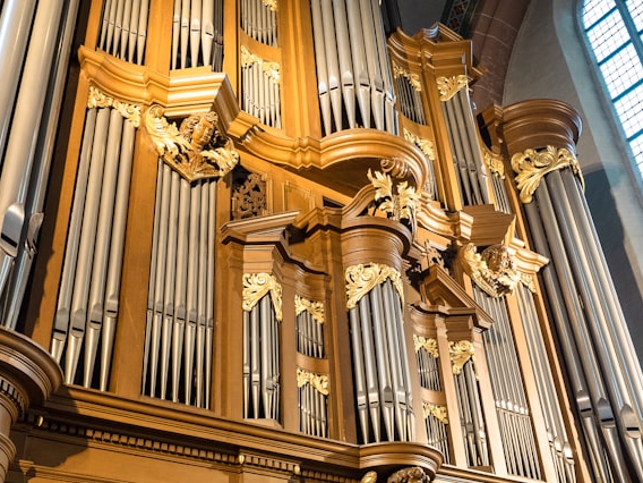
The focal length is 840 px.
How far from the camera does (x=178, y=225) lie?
237 inches

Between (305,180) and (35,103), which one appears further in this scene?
(305,180)

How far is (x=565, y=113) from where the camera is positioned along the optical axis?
1029 cm

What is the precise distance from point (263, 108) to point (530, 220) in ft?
12.0

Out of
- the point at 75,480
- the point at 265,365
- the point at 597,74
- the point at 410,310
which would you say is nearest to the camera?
the point at 75,480

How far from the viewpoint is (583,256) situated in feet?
29.7

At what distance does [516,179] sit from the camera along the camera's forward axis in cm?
994

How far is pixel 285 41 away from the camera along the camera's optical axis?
839 centimetres

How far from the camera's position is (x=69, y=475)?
4698 millimetres

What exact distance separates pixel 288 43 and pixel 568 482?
489cm

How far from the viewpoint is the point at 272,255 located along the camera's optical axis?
6.27m

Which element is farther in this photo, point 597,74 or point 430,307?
point 597,74

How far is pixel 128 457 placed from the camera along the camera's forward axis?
16.2 feet

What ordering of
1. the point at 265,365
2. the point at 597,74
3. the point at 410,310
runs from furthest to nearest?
the point at 597,74 → the point at 410,310 → the point at 265,365

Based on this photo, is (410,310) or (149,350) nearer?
(149,350)

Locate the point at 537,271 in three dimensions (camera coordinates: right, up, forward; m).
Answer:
(2.33, -0.32, 9.07)

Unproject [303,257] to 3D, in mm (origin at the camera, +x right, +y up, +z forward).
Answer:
(-142, -132, 6784)

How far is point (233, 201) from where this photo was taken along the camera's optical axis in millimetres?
6968

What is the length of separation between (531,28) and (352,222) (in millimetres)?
8654

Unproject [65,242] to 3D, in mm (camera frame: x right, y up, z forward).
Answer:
(-1649, -3, 5379)

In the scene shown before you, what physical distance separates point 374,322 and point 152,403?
6.54ft

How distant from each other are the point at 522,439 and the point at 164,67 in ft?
14.3

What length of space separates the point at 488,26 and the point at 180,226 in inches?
367
